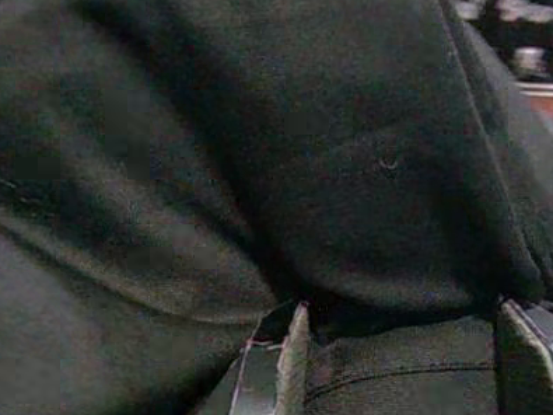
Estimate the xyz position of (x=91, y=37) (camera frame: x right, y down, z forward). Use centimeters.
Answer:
(-3.1, -2.9, 10.3)

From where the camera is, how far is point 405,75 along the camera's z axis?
97 mm

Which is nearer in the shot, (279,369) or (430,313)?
(279,369)

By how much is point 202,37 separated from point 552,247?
0.073m

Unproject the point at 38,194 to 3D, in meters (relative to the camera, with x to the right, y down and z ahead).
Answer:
(-0.041, -0.002, 0.104)

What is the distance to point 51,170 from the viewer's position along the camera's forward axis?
104mm

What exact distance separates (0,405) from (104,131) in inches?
1.83

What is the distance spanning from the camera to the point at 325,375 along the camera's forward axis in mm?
101

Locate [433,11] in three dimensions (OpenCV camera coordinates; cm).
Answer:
(2.6, -3.2, 9.6)

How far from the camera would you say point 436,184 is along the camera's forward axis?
3.92 inches

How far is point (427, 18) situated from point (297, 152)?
0.101ft

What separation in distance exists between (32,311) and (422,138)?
7.0 cm

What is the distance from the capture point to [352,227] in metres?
0.103

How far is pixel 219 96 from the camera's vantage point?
10.0cm

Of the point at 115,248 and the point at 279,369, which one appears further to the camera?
the point at 115,248

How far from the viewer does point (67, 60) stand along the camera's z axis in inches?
4.06

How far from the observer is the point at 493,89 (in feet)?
0.336

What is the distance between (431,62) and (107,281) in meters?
0.067

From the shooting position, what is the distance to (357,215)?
4.04 inches

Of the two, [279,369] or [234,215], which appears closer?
[279,369]
